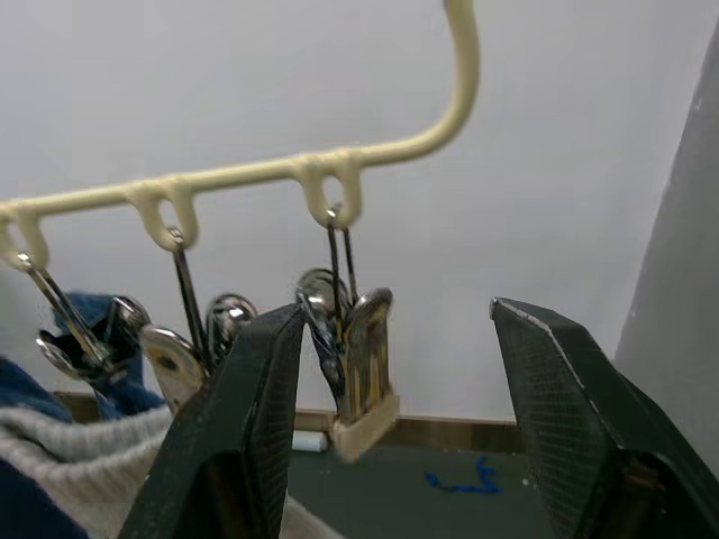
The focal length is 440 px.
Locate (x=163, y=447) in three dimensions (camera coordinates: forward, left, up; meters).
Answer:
(0.062, 0.028, -0.026)

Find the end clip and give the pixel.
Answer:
[356,371]

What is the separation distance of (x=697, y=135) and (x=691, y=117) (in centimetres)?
2.7

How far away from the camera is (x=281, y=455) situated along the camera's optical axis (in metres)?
0.079

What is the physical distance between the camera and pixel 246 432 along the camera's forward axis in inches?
2.42

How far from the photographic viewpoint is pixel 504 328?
10.1 cm

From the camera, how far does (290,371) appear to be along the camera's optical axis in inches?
3.43

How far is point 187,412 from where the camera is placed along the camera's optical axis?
0.066m

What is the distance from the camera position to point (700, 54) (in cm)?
62.1

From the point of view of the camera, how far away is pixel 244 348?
0.249 feet

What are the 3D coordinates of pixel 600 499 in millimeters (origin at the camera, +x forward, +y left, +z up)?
(63, -35, -34)

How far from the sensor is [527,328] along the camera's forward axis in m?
0.086
